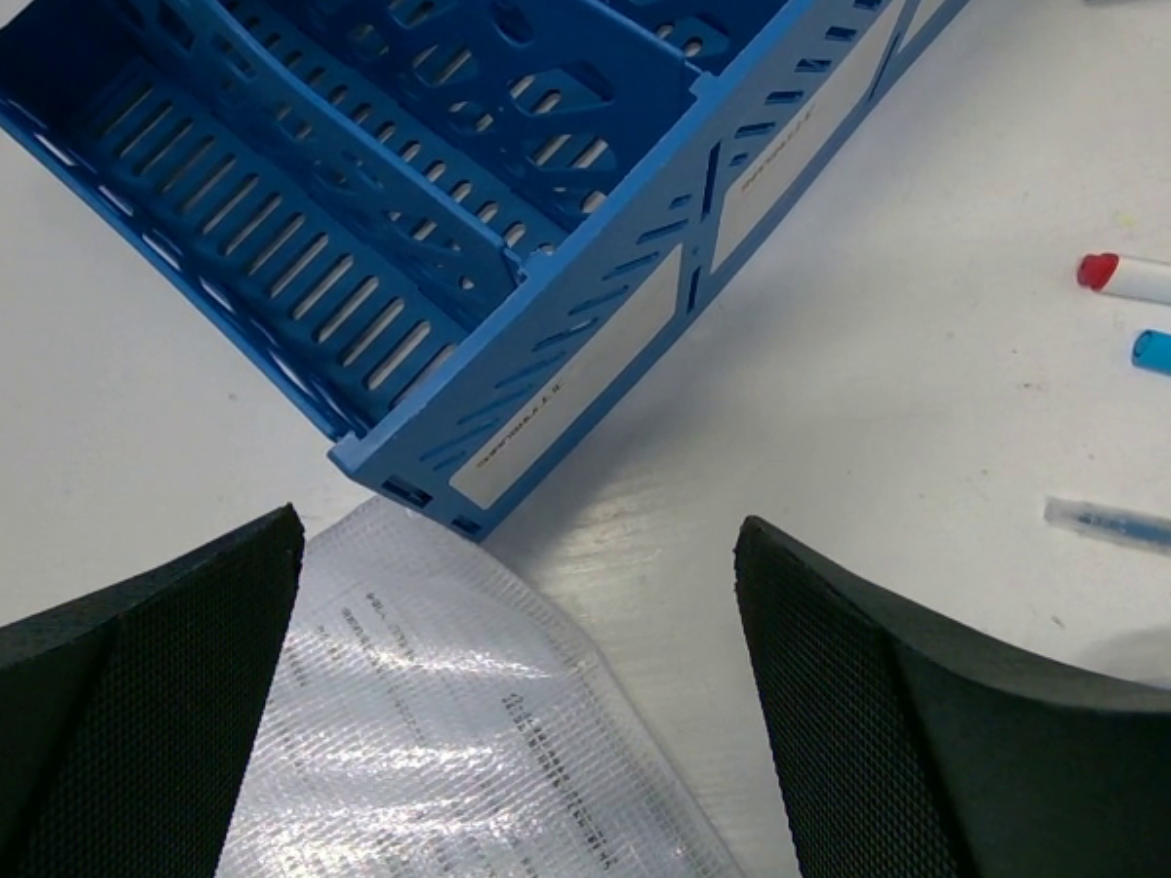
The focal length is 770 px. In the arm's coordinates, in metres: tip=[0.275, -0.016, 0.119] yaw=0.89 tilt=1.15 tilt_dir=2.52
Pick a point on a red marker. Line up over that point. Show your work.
Red marker: at (1125, 276)
Going straight down, the gripper lands at: (571, 575)
Gap right in the image: about 0.187 m
Gap up in the image: about 0.098 m
Image right, in the arm's axes = (cos(yaw), sin(yaw)) = (cos(0.89), sin(0.89)) = (0.629, 0.777)
Image up, in the arm's axes = (-sin(yaw), cos(yaw)) = (-0.777, 0.629)
Move = gap right * image right + gap up * image up = 0.187 * (0.629, 0.777) + 0.098 * (-0.777, 0.629) = (0.041, 0.207) m
Target = tip + move = (0.275, -0.016) + (0.041, 0.207) = (0.316, 0.191) m
Distance to move = sqrt(0.041^2 + 0.207^2) = 0.211 m
Lined up before moving (within 0.02 m)? 0.211 >= 0.02, so no
